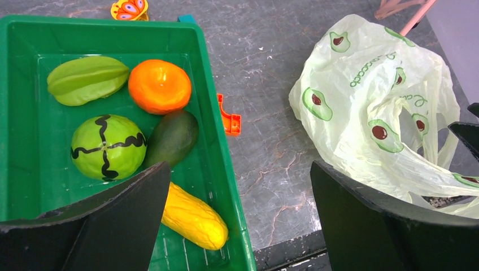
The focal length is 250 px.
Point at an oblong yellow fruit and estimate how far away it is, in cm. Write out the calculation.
Pixel: (194, 217)
Edges: (183, 236), (204, 202)
Span in pixels = √((204 − 183)² + (236 − 202)²) = 40 px
Real span ≈ 4.8 cm
Depth = focal length × real span / span in pixels = 250 × 4.8 / 40 = 30.0 cm
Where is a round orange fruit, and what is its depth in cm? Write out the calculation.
Pixel: (159, 86)
Edges: (128, 79), (190, 95)
Span in pixels = √((190 − 128)² + (95 − 79)²) = 64 px
Real span ≈ 8.2 cm
Depth = focal length × real span / span in pixels = 250 × 8.2 / 64 = 32.0 cm
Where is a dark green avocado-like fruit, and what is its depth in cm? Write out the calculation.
Pixel: (171, 137)
Edges: (153, 131), (187, 155)
Span in pixels = √((187 − 153)² + (155 − 131)²) = 42 px
Real span ≈ 5.5 cm
Depth = focal length × real span / span in pixels = 250 × 5.5 / 42 = 32.7 cm
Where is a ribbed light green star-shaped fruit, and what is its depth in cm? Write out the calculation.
Pixel: (87, 81)
Edges: (82, 57), (94, 99)
Span in pixels = √((94 − 82)² + (99 − 57)²) = 44 px
Real span ≈ 5.7 cm
Depth = focal length × real span / span in pixels = 250 × 5.7 / 44 = 32.4 cm
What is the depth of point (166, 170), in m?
0.142
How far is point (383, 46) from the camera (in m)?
0.384
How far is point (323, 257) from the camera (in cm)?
38.9
